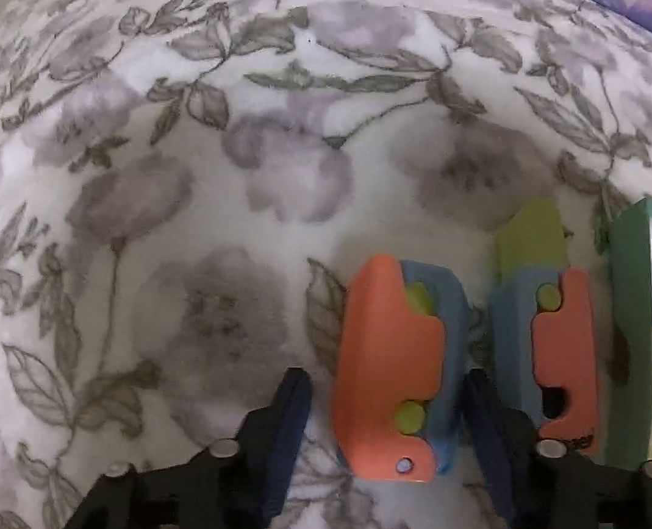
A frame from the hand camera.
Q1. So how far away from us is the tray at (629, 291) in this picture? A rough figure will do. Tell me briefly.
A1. 12 cm from the camera.

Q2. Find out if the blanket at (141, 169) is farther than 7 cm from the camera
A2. yes

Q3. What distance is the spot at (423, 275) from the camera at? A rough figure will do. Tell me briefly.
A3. It's about 12 cm away.

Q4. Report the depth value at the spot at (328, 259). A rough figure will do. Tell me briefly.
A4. About 14 cm from the camera.

